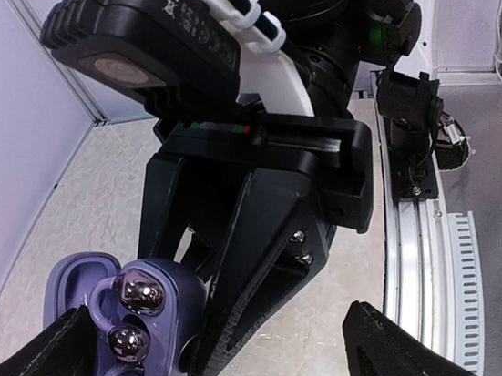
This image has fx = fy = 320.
What forward advance puts the fingertips level with the purple charging case near [98, 277]?
Around 1.0 centimeters
Which way, and how far, should the hand shift sideways to be centered on the purple charging case near [98, 277]?
Left: 3.9 centimeters
wrist camera: gripper needs up or down to point at the purple charging case near [98, 277]?
Up
